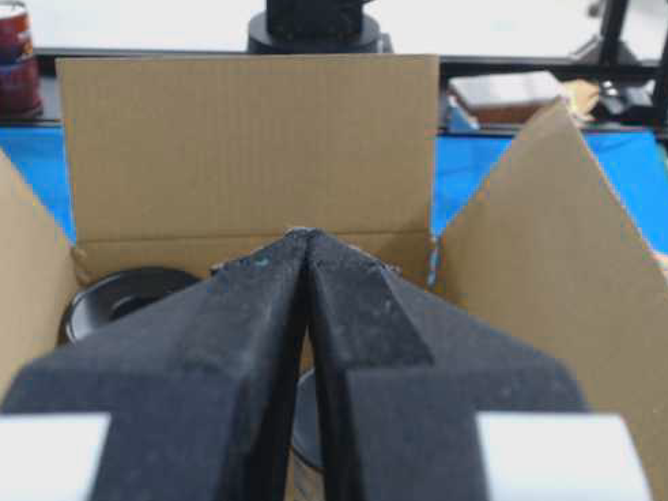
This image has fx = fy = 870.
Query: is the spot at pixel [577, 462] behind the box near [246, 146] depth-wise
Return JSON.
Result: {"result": false}
